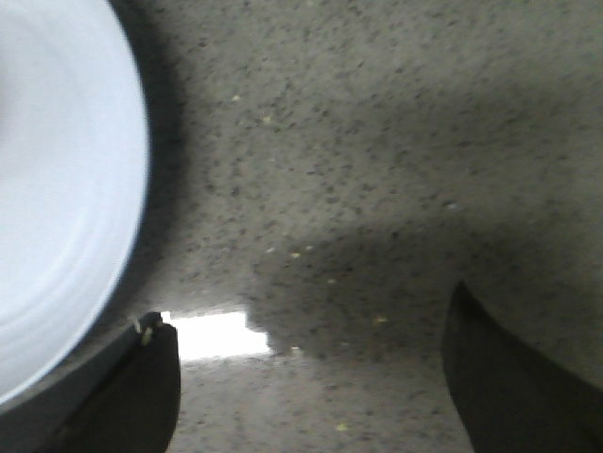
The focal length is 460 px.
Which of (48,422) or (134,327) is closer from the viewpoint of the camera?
(48,422)

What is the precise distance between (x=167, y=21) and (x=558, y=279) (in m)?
0.200

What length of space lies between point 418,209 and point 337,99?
0.191ft

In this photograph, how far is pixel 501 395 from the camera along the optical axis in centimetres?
8.7

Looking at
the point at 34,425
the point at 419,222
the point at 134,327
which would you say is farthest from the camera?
the point at 419,222

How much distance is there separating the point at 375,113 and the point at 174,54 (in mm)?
94

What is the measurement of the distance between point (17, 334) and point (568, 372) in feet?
0.677

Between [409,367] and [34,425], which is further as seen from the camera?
[409,367]

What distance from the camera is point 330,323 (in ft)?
0.641

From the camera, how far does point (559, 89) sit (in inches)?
7.58

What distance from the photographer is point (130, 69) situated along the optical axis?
18.0 cm

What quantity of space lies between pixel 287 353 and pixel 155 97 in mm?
127

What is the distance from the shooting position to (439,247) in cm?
19.3

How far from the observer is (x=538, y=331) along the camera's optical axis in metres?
0.187

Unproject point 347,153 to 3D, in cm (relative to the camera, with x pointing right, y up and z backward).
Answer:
(2.0, 3.1, -19.8)

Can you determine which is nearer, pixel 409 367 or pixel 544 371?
pixel 544 371

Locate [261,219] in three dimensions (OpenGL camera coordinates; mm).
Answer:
(-17, 3, -201)

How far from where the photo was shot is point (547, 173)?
191 millimetres

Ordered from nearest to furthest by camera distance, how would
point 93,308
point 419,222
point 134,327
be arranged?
point 134,327 < point 93,308 < point 419,222

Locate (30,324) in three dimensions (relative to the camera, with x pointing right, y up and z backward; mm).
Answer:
(-115, -42, -201)

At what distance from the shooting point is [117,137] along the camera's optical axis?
19.6cm

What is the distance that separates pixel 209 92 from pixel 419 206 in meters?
0.105

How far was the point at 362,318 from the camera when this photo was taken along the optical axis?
0.194m
